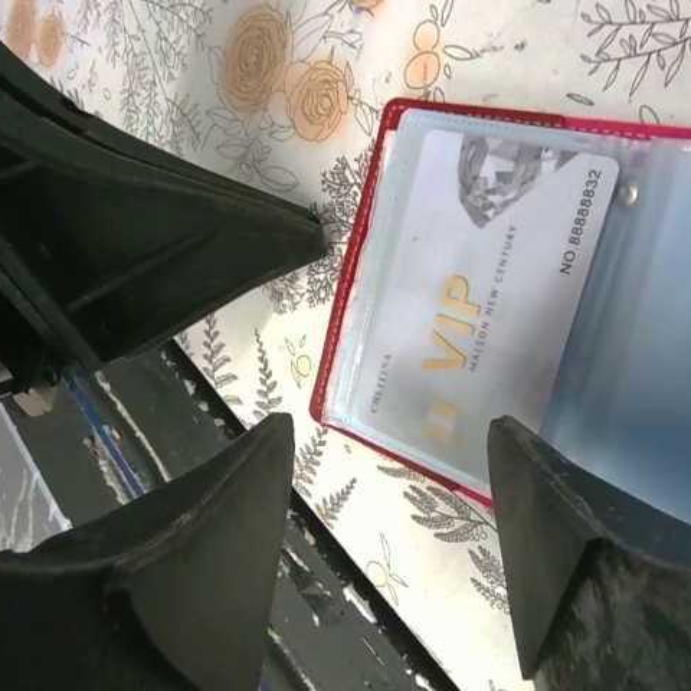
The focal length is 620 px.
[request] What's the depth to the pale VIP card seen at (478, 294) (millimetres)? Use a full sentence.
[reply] Along the camera's viewing axis, the pale VIP card seen at (478, 294) is 163 mm out.
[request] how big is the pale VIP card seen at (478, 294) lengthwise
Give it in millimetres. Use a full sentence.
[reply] The actual length of the pale VIP card seen at (478, 294) is close to 89 mm.
